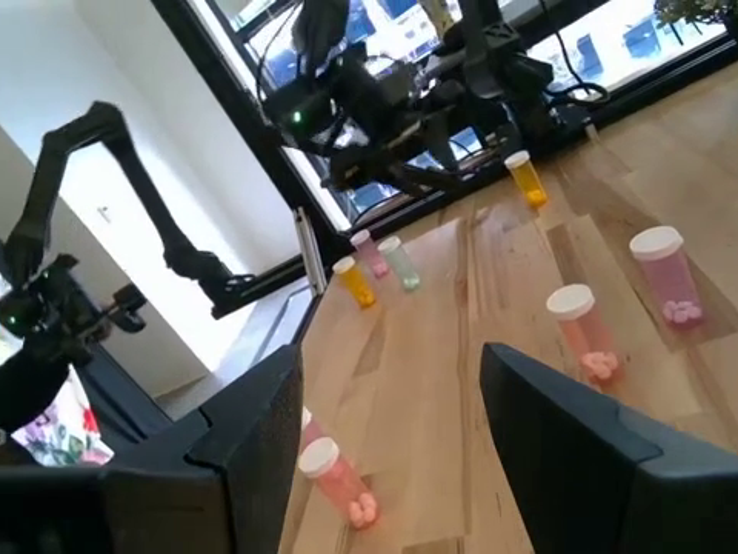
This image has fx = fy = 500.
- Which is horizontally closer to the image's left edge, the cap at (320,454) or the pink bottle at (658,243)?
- The cap
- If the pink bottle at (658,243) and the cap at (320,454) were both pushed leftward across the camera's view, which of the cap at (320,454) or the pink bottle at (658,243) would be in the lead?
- The cap
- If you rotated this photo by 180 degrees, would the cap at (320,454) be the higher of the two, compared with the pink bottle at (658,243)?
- Yes
